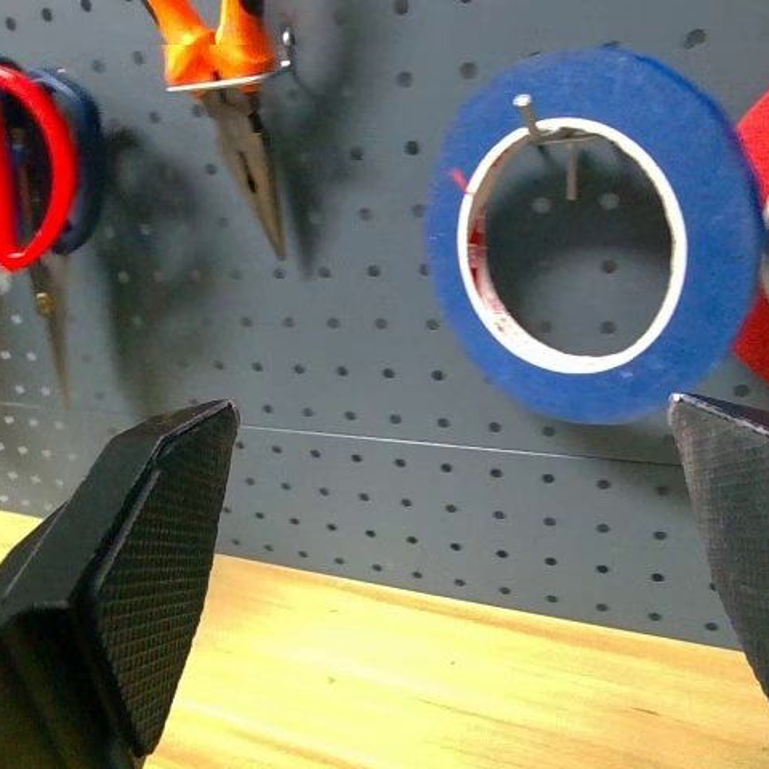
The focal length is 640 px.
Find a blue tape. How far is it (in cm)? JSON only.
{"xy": [624, 92], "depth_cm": 16.6}
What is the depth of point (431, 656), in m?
0.30
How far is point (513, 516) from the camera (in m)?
0.30
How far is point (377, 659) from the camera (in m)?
0.31
